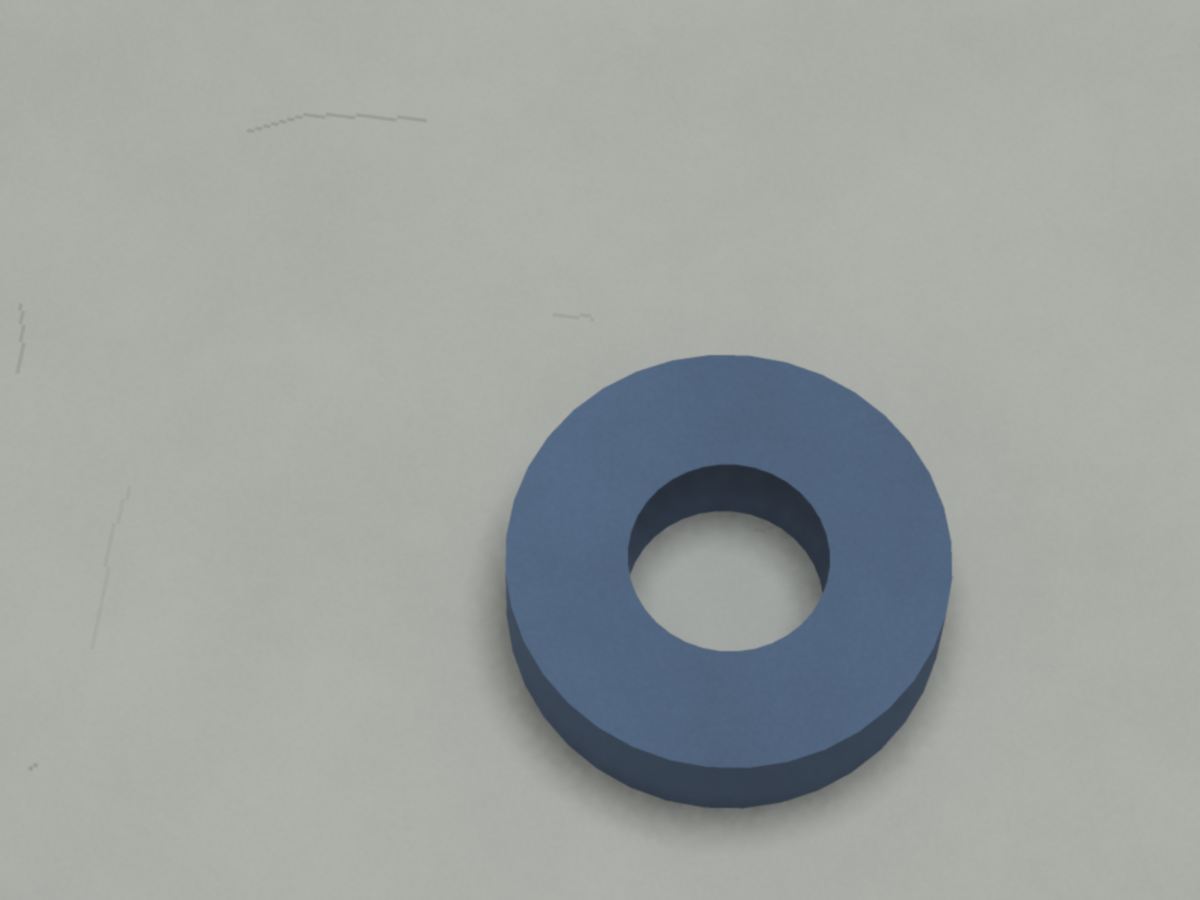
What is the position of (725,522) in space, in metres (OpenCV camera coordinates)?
(0.021, 0.012, 0.695)

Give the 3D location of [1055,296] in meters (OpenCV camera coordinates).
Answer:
(0.076, -0.026, 0.712)

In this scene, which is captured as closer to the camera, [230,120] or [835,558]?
[835,558]

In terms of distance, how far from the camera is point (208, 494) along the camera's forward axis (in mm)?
696

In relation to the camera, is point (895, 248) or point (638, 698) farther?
point (895, 248)

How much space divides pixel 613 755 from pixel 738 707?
22 millimetres

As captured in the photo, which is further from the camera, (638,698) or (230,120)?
(230,120)

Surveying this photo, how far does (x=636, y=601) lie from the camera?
26.32 inches

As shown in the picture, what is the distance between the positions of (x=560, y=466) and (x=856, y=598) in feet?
0.17

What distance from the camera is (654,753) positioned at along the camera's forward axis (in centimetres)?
65.8

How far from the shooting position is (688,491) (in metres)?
0.69

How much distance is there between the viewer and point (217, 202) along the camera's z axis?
718 millimetres

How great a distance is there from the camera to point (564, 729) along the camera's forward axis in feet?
2.21

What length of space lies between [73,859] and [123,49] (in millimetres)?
146

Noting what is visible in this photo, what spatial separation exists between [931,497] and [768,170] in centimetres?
7.5

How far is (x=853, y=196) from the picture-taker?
2.360ft

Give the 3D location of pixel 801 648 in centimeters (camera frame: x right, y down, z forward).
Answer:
(3.2, 3.1, 66.6)

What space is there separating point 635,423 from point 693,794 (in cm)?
6.0

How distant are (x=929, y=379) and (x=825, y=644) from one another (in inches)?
2.41

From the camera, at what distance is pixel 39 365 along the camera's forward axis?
705mm

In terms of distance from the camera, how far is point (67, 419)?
0.70 meters
